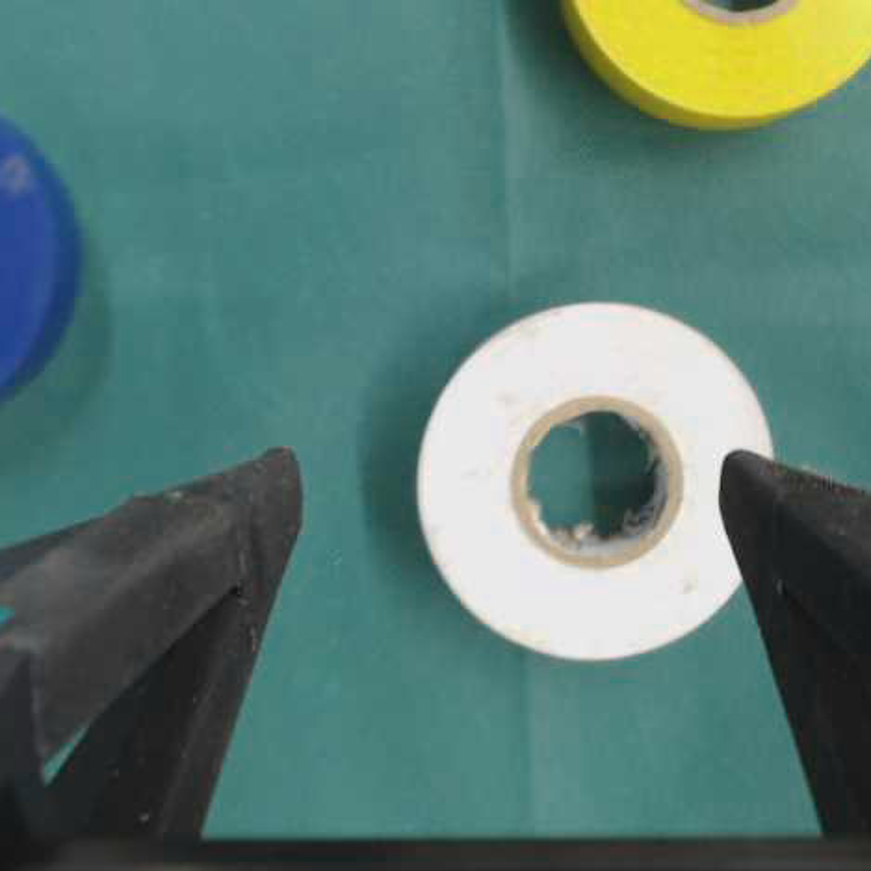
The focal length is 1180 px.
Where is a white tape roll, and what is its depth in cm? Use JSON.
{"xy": [567, 595], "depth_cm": 24.9}
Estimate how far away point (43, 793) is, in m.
0.096
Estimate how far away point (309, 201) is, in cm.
25.9
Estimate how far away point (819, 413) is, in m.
0.269
